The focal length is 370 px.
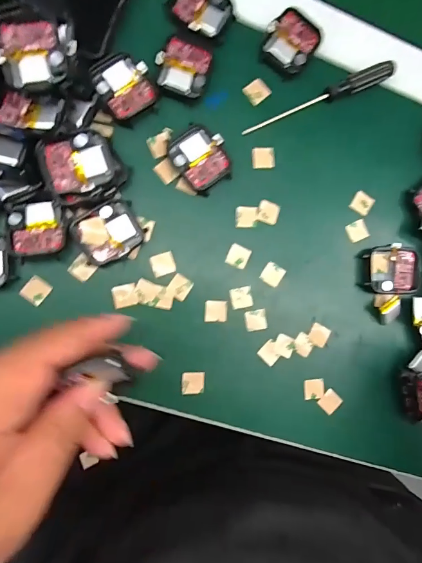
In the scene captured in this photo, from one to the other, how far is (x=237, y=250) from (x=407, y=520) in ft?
0.994

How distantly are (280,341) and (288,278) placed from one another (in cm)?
5.0

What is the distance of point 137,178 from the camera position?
0.274 metres

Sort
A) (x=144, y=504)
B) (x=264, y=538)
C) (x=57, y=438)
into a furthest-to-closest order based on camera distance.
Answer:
(x=144, y=504) → (x=264, y=538) → (x=57, y=438)

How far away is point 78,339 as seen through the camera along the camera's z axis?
0.182m

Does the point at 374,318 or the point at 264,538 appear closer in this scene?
the point at 264,538

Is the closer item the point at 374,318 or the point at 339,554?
the point at 339,554

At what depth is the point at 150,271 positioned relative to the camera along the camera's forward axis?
0.890ft

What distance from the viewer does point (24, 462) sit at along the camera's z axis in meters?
0.167

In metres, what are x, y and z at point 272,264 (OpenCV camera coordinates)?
(0.048, -0.013, 0.282)

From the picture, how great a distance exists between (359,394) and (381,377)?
0.076ft

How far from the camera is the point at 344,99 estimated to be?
11.19 inches

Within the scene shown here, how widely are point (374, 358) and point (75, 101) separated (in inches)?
11.44

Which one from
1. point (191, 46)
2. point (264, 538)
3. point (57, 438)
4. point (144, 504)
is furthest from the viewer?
point (144, 504)

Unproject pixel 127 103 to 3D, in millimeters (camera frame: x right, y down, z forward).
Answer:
(-58, -125, 264)

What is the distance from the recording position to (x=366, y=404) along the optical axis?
291 mm

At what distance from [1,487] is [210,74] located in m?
0.282

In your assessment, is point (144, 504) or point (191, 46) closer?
point (191, 46)

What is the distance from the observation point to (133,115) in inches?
10.47

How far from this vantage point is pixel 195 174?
269 mm

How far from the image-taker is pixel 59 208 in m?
0.259

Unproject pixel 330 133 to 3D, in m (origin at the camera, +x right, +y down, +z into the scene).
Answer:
(0.096, -0.118, 0.288)

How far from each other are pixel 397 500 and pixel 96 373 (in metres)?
0.345
